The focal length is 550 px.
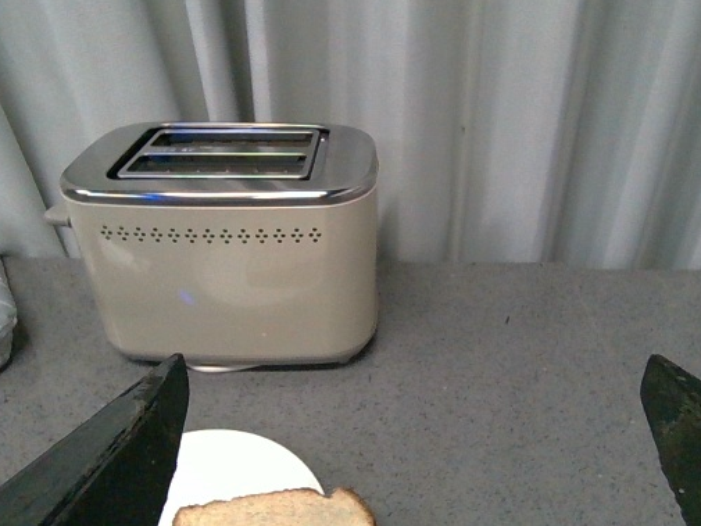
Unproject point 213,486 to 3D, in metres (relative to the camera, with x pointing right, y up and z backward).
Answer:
(-0.099, -0.162, -0.406)

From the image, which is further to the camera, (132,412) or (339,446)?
(339,446)

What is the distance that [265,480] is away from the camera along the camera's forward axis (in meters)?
0.402

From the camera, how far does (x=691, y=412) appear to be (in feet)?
0.281

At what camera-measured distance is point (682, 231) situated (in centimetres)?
63.7

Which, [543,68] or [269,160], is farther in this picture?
[543,68]

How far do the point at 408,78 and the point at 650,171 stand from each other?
280 millimetres

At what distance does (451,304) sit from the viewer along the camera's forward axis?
1.914 ft

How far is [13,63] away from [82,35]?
120mm

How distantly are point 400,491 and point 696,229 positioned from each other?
47.0cm

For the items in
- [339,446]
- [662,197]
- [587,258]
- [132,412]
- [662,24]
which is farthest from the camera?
[587,258]

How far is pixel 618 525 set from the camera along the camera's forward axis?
0.372 metres

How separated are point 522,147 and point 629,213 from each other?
0.150m

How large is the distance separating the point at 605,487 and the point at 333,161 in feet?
1.040

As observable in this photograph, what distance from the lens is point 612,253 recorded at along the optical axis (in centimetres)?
64.6

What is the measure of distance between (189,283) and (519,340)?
31.0 cm

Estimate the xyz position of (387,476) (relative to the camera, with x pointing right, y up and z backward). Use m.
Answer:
(0.028, -0.157, -0.410)

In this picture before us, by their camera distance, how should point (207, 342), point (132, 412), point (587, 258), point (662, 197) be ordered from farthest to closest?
point (587, 258) → point (662, 197) → point (207, 342) → point (132, 412)

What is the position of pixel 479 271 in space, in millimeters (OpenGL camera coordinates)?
(149, -9, -636)

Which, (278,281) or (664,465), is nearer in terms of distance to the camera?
(664,465)

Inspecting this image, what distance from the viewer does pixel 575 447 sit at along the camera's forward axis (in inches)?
16.75

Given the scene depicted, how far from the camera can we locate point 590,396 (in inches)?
18.51

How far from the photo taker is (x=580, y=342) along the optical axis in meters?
0.529
